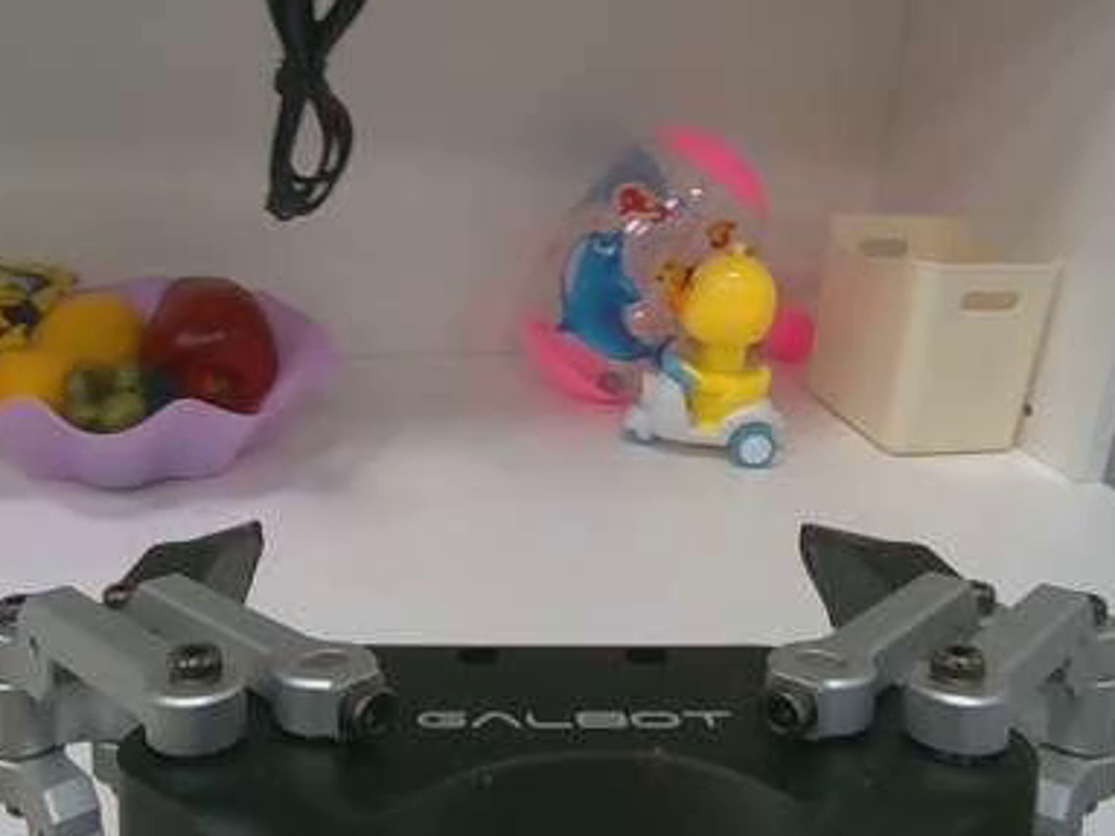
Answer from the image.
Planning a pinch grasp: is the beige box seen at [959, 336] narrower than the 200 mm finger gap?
yes
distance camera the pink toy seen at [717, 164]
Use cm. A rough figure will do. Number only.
68
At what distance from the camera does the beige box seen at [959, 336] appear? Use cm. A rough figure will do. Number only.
65
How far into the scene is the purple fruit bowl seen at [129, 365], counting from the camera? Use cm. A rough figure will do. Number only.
56
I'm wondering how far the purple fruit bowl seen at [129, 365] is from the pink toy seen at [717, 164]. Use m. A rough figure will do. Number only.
0.36
